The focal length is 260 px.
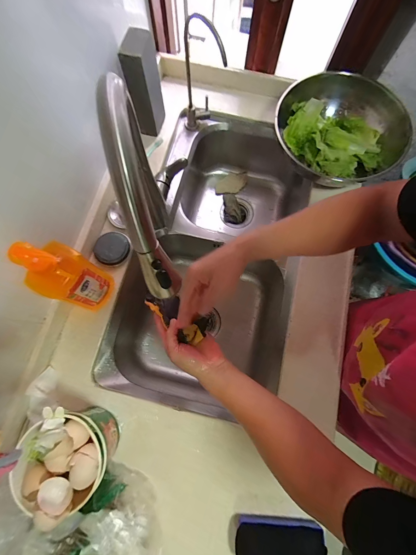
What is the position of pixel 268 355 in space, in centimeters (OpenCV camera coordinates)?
(16.0, 20.5, 67.8)

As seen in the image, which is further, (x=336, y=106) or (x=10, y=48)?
(x=10, y=48)

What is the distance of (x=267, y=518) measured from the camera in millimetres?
462

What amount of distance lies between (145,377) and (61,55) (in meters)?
0.941

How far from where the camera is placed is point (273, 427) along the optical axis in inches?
14.42

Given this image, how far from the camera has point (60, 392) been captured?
0.523 m

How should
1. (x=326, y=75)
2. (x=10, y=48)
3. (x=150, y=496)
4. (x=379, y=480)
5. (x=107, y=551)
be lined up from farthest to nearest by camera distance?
(x=10, y=48) > (x=326, y=75) > (x=150, y=496) > (x=107, y=551) > (x=379, y=480)

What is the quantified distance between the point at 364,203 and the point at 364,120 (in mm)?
454

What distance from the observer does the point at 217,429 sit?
512mm

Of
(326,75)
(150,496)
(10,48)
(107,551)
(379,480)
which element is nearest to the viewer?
(379,480)

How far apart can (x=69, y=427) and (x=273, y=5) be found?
974 millimetres

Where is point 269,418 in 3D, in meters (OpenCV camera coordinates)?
(0.089, 0.206, 0.375)

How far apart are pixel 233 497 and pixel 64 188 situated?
0.747 meters

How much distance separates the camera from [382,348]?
1.202ft

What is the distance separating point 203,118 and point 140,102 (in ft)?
0.599

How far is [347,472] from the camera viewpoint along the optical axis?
12.75 inches

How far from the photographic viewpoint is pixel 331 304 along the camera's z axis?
59.2cm

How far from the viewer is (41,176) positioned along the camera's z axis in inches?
23.00

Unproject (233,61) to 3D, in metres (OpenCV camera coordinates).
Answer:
(0.157, -1.336, 1.588)

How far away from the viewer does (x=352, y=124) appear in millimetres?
645

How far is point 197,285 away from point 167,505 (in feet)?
1.374

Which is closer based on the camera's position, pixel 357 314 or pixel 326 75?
pixel 357 314
